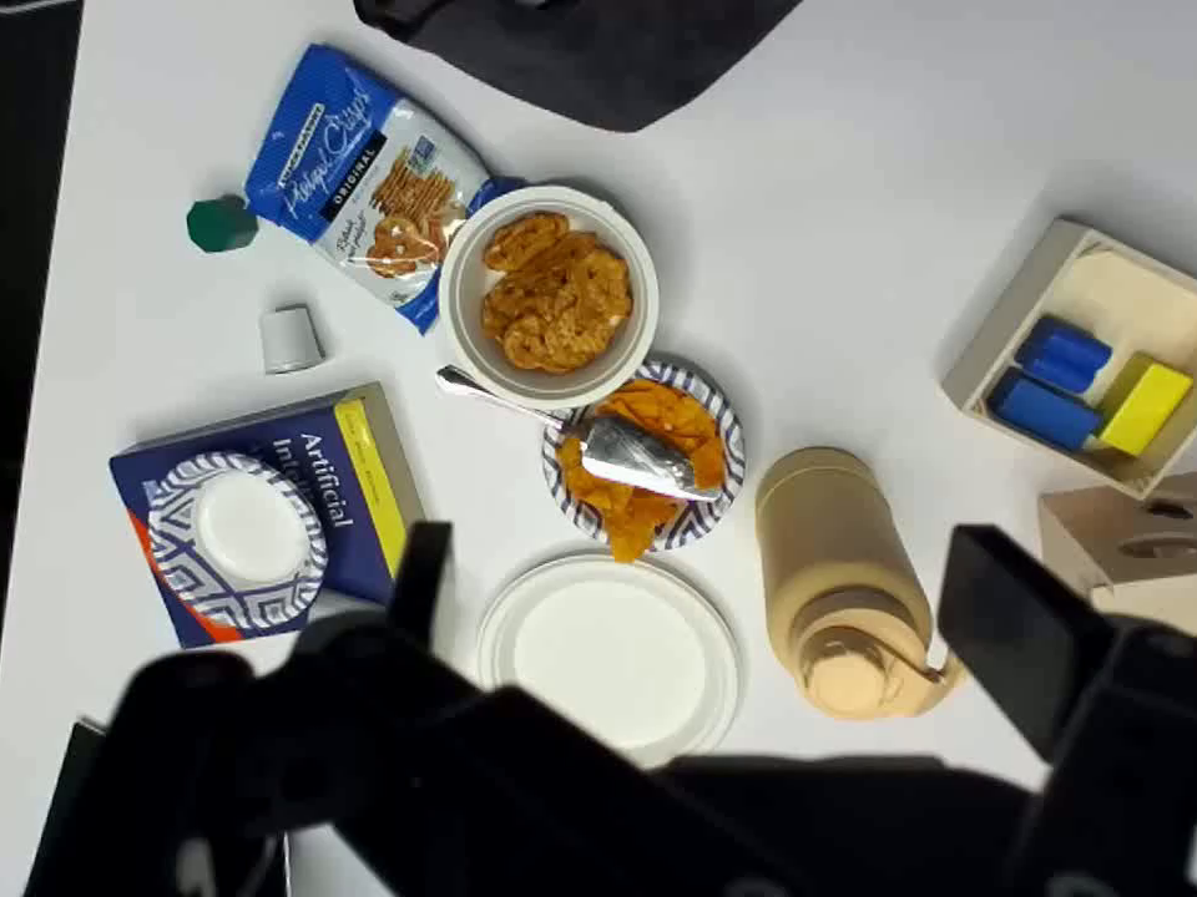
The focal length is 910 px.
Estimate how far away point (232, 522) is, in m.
0.750
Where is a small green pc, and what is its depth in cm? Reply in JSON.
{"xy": [221, 223], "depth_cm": 67.8}
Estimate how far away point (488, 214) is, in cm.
62.5
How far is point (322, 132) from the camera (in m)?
0.656
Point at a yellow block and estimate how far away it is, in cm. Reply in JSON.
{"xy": [1145, 404], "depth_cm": 60.6}
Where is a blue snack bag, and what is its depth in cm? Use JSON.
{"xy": [367, 173], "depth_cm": 66.1}
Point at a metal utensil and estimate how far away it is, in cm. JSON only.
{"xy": [639, 460], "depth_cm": 68.5}
